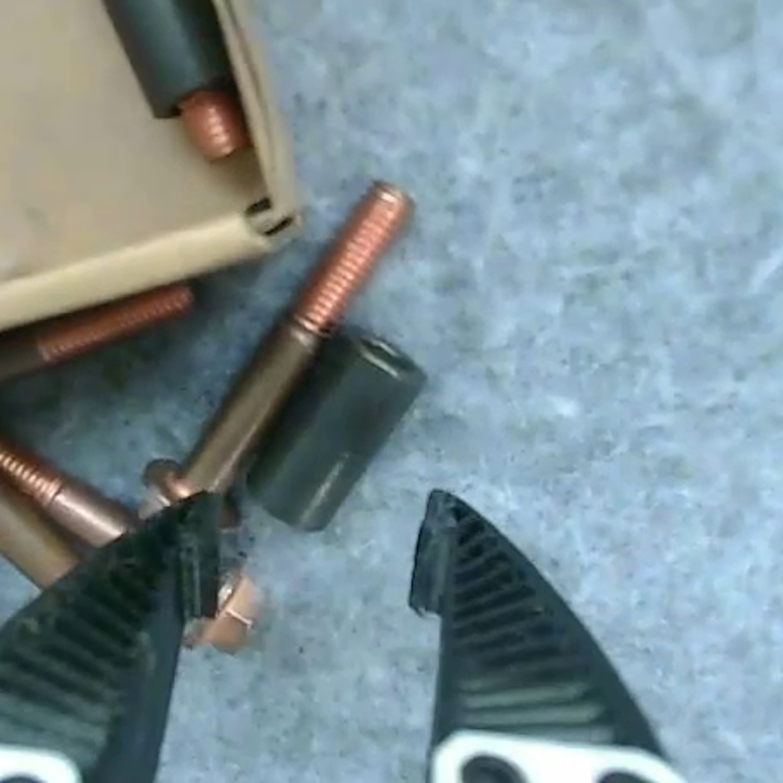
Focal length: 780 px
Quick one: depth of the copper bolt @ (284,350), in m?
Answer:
The copper bolt @ (284,350) sits about 0.138 metres away.
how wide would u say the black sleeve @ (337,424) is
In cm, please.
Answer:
Maybe 1.8 centimetres.
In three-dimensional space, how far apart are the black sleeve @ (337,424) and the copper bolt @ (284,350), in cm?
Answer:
Estimated: 1.6 centimetres.
